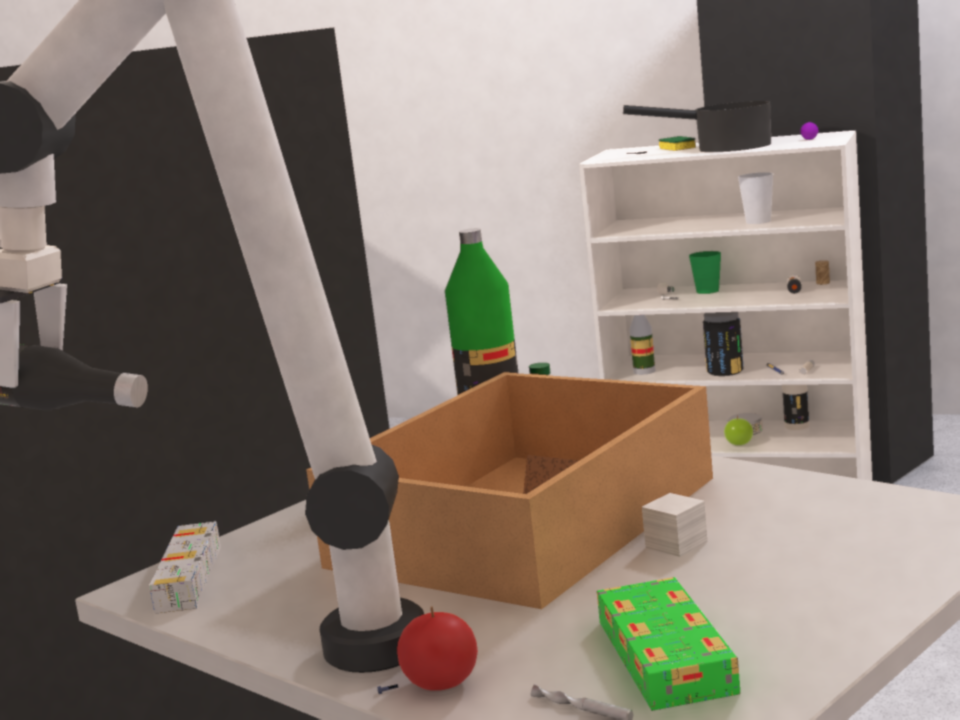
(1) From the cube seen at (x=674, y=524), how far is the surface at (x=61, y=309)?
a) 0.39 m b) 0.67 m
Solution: b
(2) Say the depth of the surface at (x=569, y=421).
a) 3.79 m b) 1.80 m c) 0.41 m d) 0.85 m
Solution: b
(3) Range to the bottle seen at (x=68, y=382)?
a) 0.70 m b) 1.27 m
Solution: b
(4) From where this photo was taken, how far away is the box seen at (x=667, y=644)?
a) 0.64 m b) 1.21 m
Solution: b
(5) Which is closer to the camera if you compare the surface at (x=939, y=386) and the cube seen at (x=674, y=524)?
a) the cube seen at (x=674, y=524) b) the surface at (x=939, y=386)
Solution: a
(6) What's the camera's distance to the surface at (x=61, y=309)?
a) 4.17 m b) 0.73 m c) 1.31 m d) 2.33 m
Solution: c
